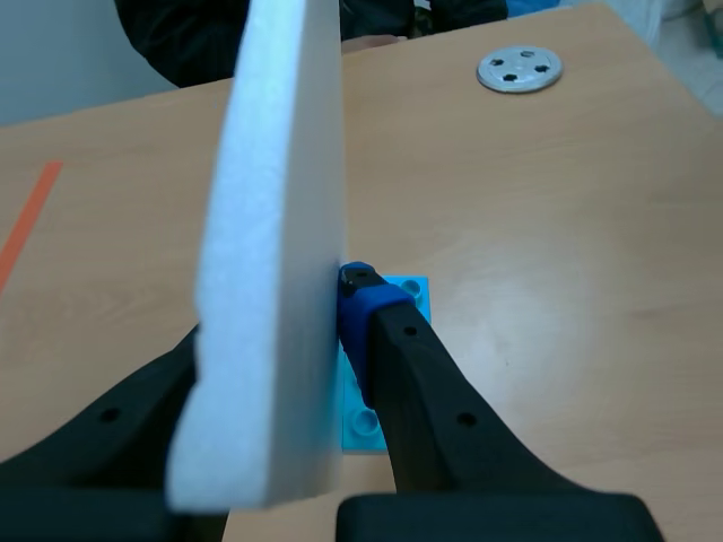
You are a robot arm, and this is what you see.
i need the depth for the card at (271, 227)
Roughly is fine. Reply in plain English.
That's 6 cm.

i need the depth for the surface at (9, 303)
Roughly is fine. Reply in plain English.
That's 35 cm.

i need the depth for the surface at (417, 116)
Roughly is fine. Reply in plain English.
That's 41 cm.

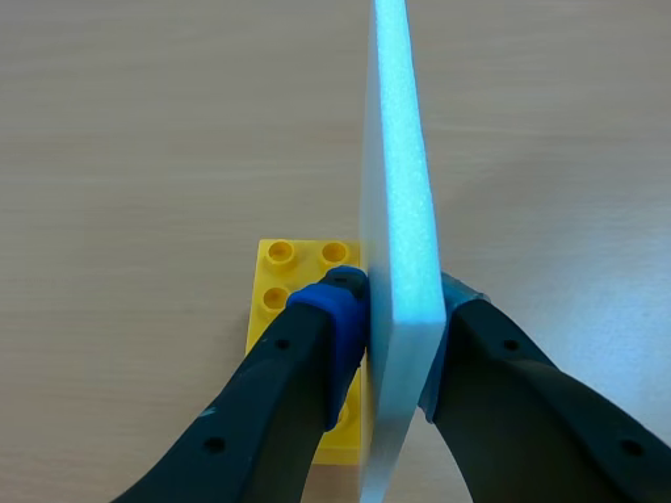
i need the depth for the card at (398, 205)
Roughly is fine. Reply in plain English.
That's 8 cm.

i need the depth for the surface at (441, 455)
Roughly is fine. Reply in plain English.
That's 15 cm.

i need the depth for the yellow studded brick at (297, 276)
Roughly is fine. Reply in plain English.
That's 16 cm.

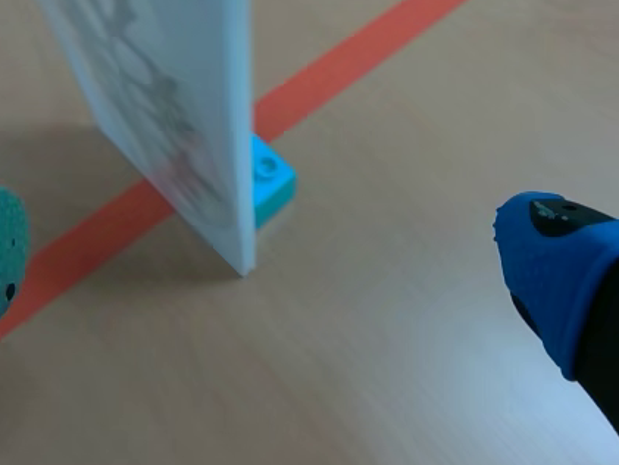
i need the depth for the surface at (428, 452)
Roughly is fine. Reply in plain English.
That's 20 cm.

i need the depth for the surface at (235, 46)
Roughly is fine. Reply in plain English.
That's 10 cm.

i need the depth for the card at (131, 25)
Roughly is fine. Reply in plain English.
That's 13 cm.

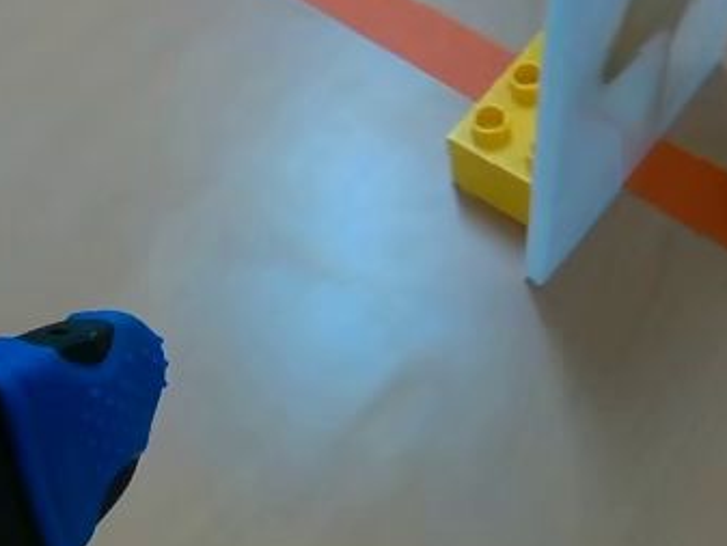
i need the depth for the yellow brick at (501, 141)
Roughly is fine. Reply in plain English.
That's 20 cm.

i need the depth for the surface at (244, 188)
Roughly is fine. Reply in plain English.
That's 22 cm.

i need the depth for the surface at (574, 374)
Roughly is fine. Reply in plain English.
That's 19 cm.

